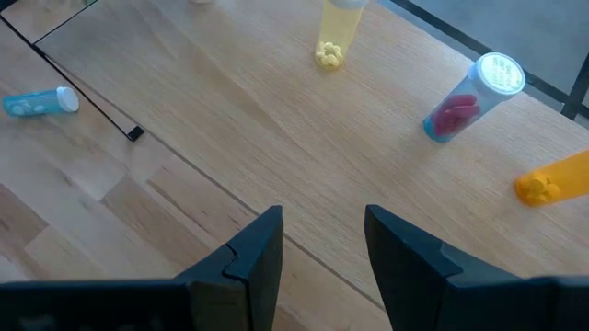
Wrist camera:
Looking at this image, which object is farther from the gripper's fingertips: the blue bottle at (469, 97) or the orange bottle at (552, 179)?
the orange bottle
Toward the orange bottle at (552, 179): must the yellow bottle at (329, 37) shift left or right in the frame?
right
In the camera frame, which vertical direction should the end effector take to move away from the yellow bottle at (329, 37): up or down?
down
